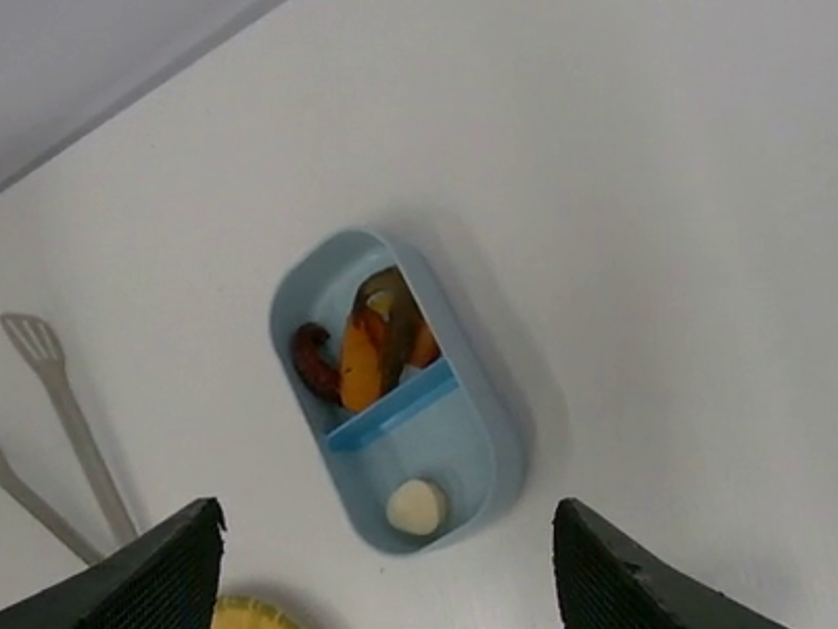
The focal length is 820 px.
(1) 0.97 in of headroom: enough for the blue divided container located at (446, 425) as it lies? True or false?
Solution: False.
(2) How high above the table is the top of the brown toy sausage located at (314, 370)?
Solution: About 1.4 in.
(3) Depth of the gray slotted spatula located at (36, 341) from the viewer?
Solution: About 27.3 in.
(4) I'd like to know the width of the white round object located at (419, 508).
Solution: About 1.4 in.
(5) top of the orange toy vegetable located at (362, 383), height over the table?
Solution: About 1.1 in.
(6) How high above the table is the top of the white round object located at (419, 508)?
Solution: About 0.9 in.
